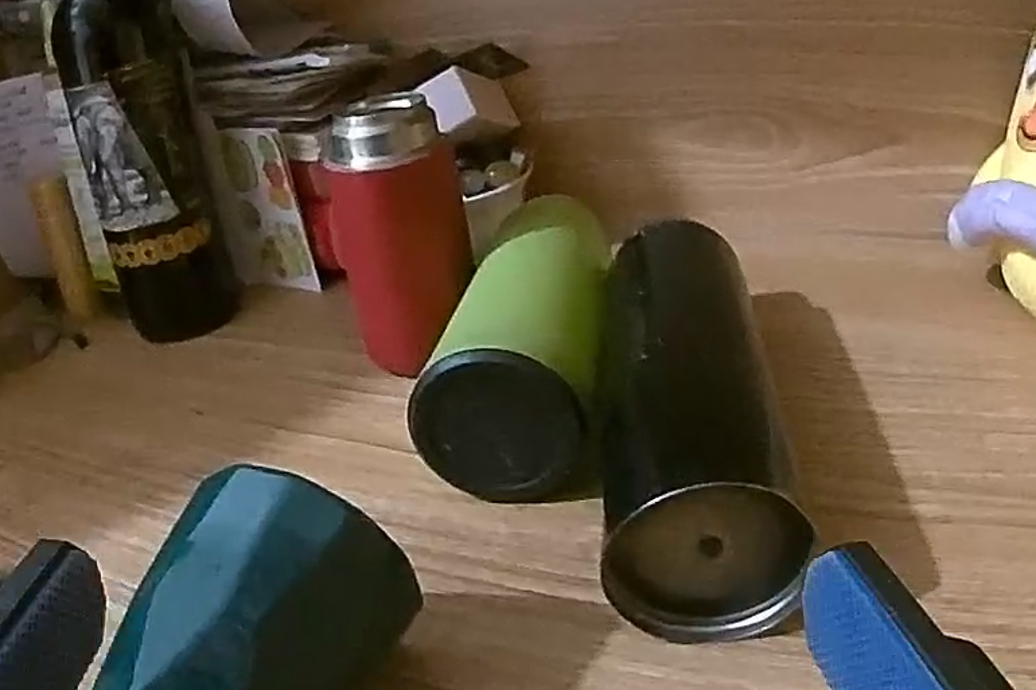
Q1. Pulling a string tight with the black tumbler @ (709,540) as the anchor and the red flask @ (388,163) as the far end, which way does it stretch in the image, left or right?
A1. Left

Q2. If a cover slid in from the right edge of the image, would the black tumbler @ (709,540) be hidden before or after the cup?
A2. Before

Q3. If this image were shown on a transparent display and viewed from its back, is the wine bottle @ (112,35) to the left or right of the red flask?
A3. Right

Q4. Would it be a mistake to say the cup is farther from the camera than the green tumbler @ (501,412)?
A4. Yes

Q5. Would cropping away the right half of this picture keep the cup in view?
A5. Yes

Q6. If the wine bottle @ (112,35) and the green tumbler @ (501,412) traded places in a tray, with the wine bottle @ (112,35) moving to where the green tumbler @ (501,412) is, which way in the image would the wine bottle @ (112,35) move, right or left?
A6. Right

